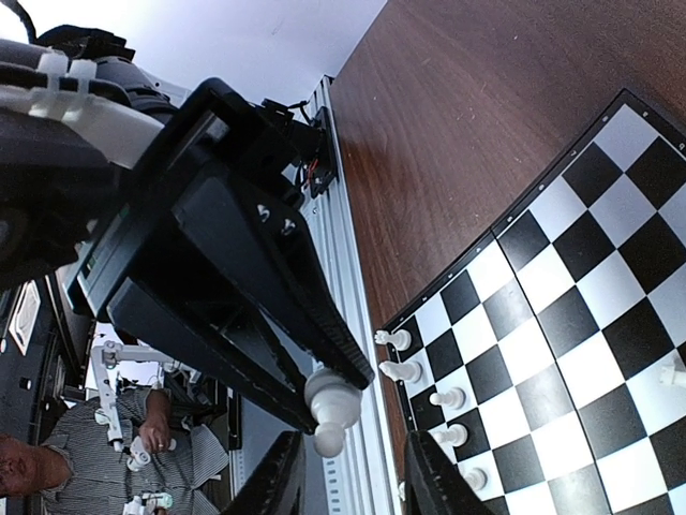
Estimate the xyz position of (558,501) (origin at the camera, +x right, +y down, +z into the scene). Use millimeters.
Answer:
(117, 137, 146)

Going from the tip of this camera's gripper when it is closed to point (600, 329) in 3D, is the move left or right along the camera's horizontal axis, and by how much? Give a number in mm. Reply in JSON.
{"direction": "right", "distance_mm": 133}

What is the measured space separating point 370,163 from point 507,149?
0.217m

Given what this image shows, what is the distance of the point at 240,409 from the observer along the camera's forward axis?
0.685 m

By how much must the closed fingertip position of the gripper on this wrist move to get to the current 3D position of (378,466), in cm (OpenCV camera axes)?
(2.7, 14.5, 21.2)

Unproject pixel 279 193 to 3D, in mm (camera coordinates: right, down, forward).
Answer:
(-27, -24, 140)

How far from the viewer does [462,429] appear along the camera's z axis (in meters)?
0.218

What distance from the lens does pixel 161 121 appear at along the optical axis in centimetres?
12.5

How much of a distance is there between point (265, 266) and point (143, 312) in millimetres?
43

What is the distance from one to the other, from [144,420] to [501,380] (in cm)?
105.5

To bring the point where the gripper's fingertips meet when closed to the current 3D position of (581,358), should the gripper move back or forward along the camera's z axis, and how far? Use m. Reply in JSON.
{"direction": "forward", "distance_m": 0.073}

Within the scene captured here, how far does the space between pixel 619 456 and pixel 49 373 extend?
4.662 meters

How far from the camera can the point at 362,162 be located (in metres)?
0.474

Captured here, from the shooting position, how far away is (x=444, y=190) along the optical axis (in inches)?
12.71

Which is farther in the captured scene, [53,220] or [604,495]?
[604,495]

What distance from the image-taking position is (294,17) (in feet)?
1.915

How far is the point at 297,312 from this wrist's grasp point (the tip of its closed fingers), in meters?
0.042

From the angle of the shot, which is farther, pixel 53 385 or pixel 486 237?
pixel 53 385

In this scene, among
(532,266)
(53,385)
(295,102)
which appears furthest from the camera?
(53,385)

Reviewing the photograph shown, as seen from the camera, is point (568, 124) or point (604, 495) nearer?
point (604, 495)

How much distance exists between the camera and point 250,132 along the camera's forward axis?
0.385ft

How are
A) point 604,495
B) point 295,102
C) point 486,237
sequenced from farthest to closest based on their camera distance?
point 295,102
point 486,237
point 604,495

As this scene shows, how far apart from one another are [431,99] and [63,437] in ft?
4.108

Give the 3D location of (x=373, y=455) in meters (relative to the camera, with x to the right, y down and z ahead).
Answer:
(0.024, 0.194, 0.315)

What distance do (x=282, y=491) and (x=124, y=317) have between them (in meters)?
0.073

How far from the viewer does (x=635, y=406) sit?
0.130 m

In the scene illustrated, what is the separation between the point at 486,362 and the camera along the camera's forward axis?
0.727 ft
